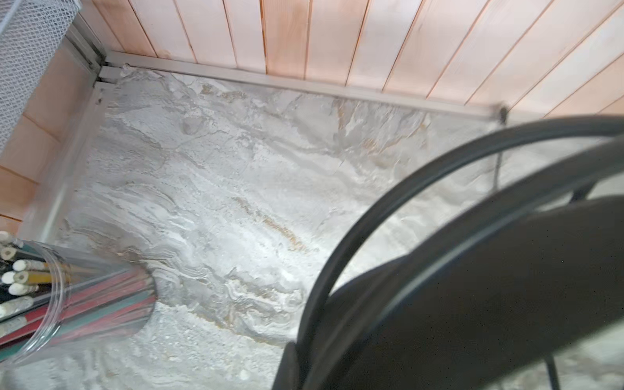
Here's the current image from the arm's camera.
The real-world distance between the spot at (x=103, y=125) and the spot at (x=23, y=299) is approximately 303 mm.
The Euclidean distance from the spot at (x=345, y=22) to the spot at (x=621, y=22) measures 331 mm.
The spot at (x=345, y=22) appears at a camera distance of 371 mm.
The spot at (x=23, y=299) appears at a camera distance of 156 mm.
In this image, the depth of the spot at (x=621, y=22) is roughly 339 mm.
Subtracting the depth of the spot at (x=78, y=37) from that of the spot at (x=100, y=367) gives -115 mm.
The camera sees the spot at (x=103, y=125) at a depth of 382 mm.
